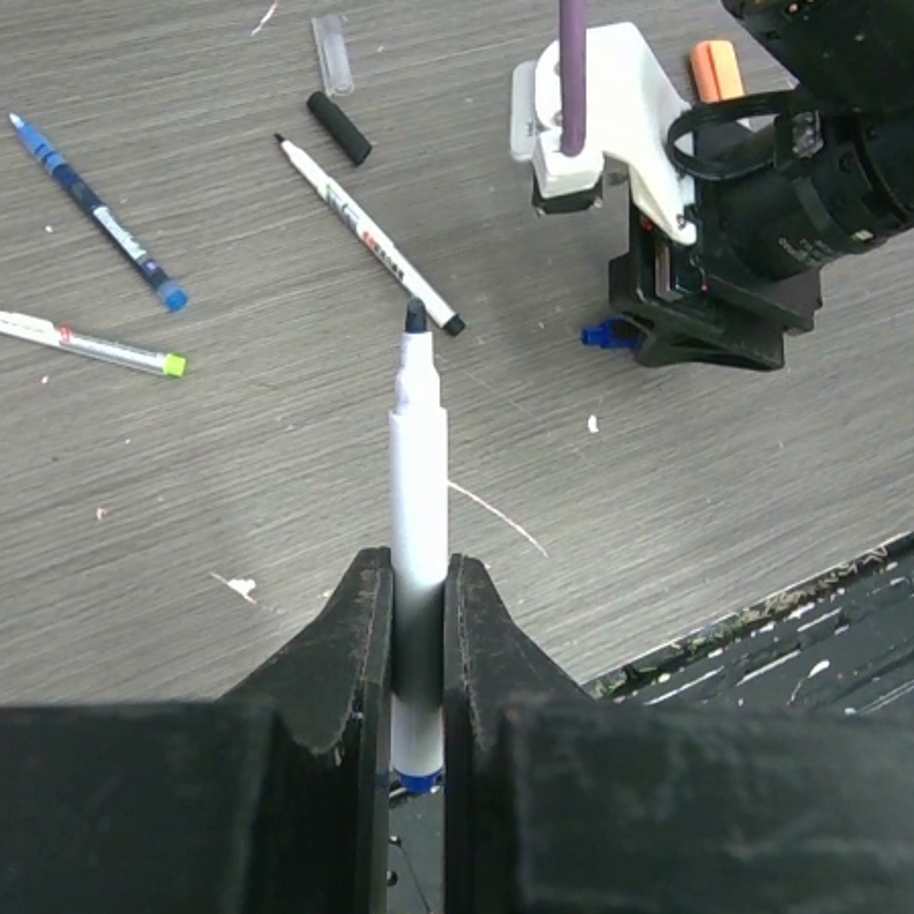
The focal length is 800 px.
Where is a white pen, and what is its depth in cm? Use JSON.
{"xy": [345, 206], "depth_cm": 39.0}
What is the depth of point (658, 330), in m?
0.353
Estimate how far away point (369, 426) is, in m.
0.380
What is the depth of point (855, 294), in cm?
45.6
